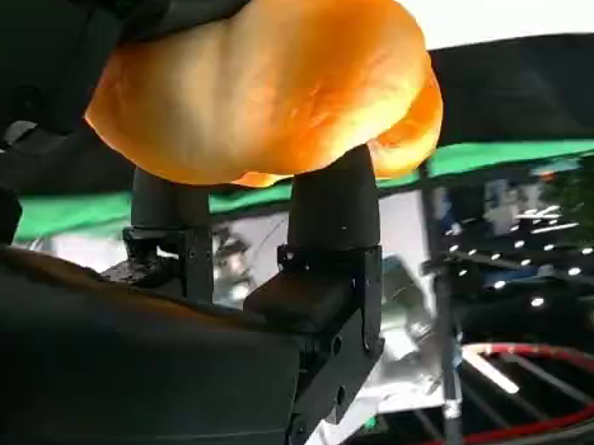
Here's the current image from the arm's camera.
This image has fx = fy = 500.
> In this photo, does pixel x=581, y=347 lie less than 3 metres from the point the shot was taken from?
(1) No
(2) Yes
(1)
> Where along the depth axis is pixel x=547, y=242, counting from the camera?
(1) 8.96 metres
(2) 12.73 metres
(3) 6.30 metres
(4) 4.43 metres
(4)
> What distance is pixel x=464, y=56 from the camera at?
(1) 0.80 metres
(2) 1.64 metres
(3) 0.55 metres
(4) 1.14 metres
(1)
